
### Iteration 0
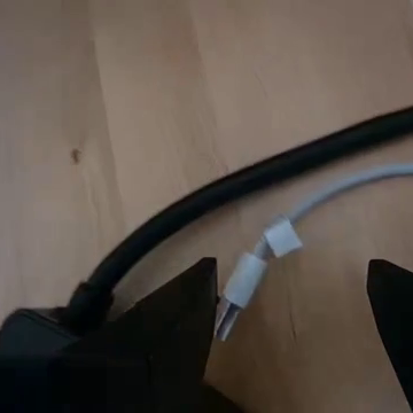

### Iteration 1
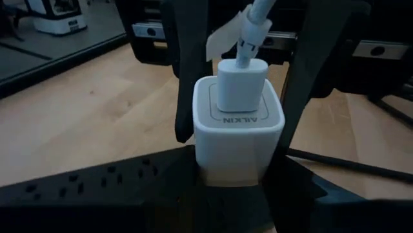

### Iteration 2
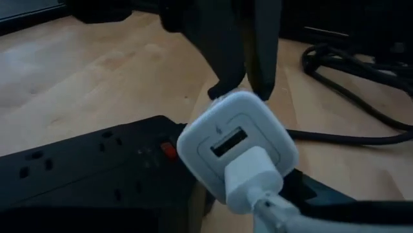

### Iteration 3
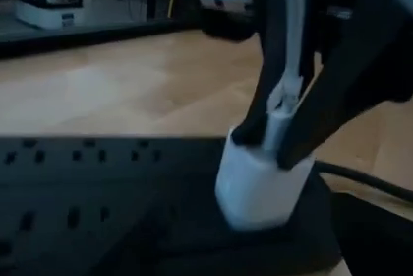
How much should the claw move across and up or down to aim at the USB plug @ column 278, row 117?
That's 1.9 centimeters right and 1.8 centimeters up.
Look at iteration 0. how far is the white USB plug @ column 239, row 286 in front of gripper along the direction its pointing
Approximately 1.5 centimeters.
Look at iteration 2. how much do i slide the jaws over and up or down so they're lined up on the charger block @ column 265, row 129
Jog 1.2 centimeters right and 2.4 centimeters up.
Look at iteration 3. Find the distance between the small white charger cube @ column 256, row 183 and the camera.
About 15.8 centimeters from the camera.
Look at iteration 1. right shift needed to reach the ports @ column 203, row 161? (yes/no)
no
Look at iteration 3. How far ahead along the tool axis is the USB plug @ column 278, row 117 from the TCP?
The USB plug @ column 278, row 117 is 4.9 centimeters ahead.
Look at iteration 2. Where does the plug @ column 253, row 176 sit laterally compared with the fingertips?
Maybe 0.6 centimeters right.
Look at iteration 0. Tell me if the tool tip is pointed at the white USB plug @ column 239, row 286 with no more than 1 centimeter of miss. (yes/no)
no
